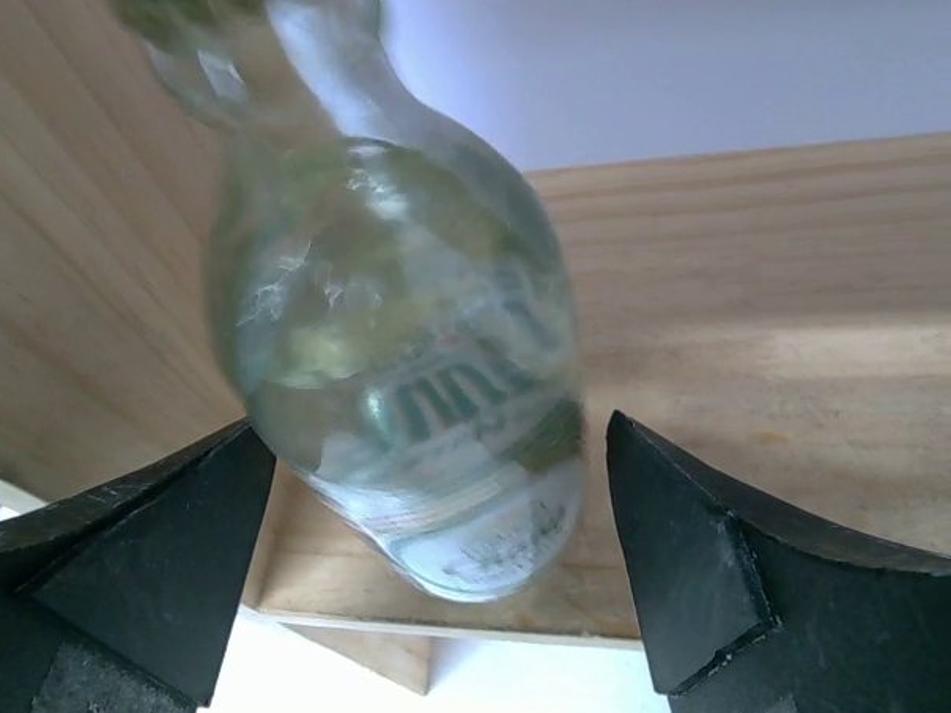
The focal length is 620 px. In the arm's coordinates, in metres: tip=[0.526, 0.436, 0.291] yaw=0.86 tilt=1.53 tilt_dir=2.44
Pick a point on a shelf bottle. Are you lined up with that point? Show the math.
Shelf bottle: pixel (402, 342)
Going straight down, the gripper lands at: (437, 430)
Error right in the picture ≈ 0.010 m (as if seen from straight overhead; perspective puts the point's pixel left of the landing spot)
Error up in the picture ≈ -0.018 m (as if seen from straight overhead; perspective puts the point's pixel above the landing spot)
Picture right, in the arm's axes = (cos(yaw), sin(yaw)) = (cos(0.86), sin(0.86)) = (0.652, 0.758)
Picture up, in the arm's axes = (-sin(yaw), cos(yaw)) = (-0.758, 0.652)
Move = error right × picture right + error up × picture up = 0.010 × (0.652, 0.758) + (-0.018) × (-0.758, 0.652) = (0.020, -0.004) m
Target = tip + move = (0.526, 0.436) + (0.020, -0.004) = (0.546, 0.432) m
Length of the move = √(0.020² + (-0.004)²) = 0.02040 m
Lined up (within 0.02 m)? 0.02040 ≥ 0.02, so no
